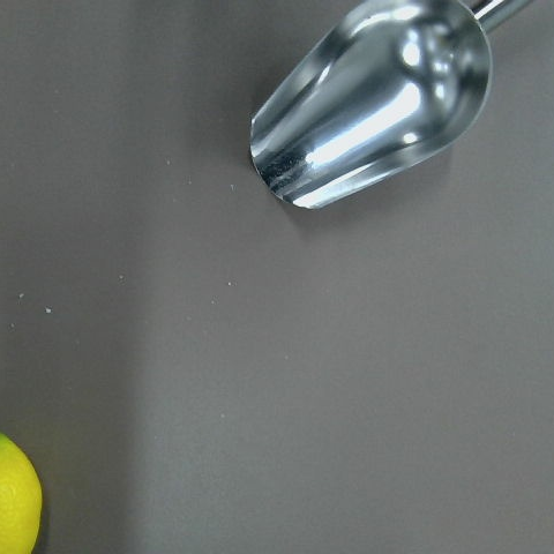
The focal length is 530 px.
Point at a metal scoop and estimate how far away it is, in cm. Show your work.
Pixel: (376, 104)
Edges: (333, 29), (449, 145)
Apparent span = sqrt((449 - 333)**2 + (145 - 29)**2) = 164 px
Physical span ~ 9.7 cm
Depth = focal length * physical span / apparent span = 530 * 9.7 / 164 = 31.3 cm
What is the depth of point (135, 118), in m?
0.34
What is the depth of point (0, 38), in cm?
33.5
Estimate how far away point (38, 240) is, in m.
0.34
